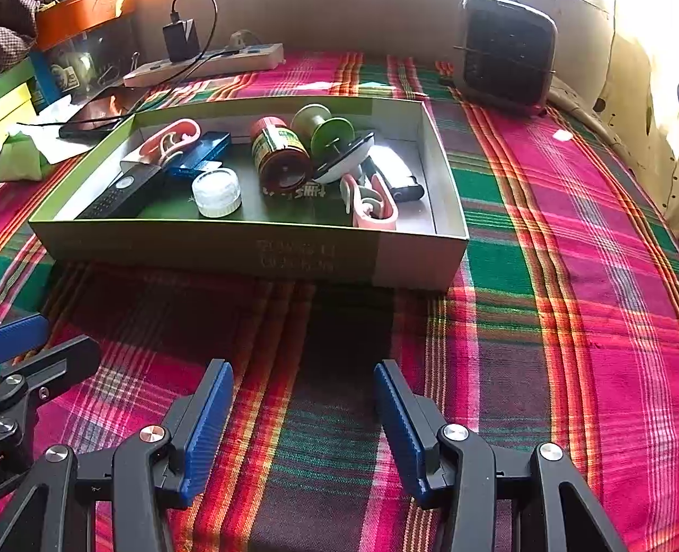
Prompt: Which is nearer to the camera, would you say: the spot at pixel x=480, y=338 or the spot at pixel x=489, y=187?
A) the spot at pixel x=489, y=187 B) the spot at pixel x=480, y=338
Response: B)

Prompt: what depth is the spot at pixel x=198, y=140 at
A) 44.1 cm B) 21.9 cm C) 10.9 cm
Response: B)

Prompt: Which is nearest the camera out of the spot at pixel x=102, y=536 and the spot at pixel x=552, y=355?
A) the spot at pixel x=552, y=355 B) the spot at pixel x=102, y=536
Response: B)

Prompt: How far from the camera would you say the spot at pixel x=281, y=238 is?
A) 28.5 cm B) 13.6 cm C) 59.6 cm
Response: B)

